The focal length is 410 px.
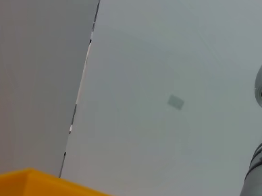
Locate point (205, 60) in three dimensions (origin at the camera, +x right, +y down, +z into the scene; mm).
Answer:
(142, -73, 783)

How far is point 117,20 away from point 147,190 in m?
0.342

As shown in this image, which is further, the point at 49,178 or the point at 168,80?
the point at 168,80

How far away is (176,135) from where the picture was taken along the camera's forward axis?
0.801 meters

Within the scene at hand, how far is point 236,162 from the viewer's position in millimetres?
784

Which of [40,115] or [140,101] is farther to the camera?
[140,101]

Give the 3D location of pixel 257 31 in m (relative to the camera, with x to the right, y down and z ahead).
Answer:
(0.236, -0.124, 0.763)

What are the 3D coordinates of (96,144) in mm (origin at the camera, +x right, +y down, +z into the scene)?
(-69, 94, 833)

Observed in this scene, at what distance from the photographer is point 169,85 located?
0.799 m

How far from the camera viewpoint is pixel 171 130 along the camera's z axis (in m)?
0.803

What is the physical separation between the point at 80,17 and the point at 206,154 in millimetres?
354

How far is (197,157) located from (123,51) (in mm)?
254

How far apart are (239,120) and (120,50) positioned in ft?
0.878

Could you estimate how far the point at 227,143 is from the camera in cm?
78.4

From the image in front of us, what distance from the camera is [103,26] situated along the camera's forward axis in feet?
2.681

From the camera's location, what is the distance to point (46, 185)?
60.8 cm

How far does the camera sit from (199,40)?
0.784 m

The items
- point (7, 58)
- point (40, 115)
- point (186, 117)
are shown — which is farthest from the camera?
point (186, 117)

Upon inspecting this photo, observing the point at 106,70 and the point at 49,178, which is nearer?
the point at 49,178

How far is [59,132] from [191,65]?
11.26 inches

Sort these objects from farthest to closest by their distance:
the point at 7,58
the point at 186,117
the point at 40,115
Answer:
the point at 186,117, the point at 40,115, the point at 7,58

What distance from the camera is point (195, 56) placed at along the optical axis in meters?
0.787

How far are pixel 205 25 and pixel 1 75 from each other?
1.269ft
